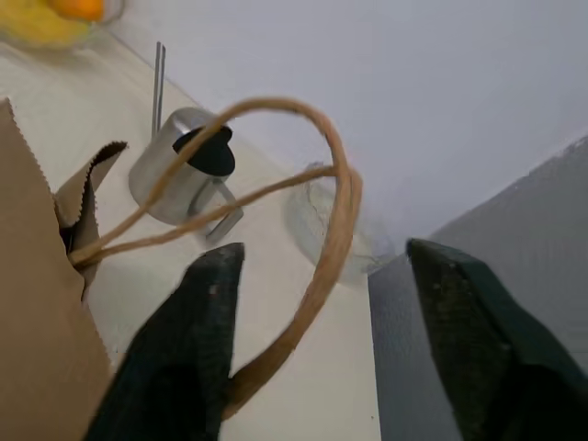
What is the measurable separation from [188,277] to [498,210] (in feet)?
2.25

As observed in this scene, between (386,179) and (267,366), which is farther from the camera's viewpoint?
(386,179)

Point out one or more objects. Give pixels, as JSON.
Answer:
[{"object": "handles", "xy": [344, 215]}]

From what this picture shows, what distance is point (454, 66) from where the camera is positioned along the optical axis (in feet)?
1.68

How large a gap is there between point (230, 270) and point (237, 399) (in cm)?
2.9

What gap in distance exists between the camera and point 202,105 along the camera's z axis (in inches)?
20.37

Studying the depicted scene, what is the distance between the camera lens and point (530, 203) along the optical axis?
60.6cm

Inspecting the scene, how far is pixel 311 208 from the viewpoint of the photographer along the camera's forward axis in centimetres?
53.0

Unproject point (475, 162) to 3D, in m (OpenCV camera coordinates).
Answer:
(0.312, -0.097, 0.603)

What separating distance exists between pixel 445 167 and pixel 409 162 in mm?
66

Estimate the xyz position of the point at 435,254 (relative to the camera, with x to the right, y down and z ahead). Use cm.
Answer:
(3.5, 0.8, 8.7)

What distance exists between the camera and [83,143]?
345 mm

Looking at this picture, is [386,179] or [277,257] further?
[386,179]

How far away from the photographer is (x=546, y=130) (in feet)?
1.86

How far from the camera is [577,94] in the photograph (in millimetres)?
534

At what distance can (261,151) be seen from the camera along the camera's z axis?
0.55 metres

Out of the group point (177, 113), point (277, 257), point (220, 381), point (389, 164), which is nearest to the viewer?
point (220, 381)
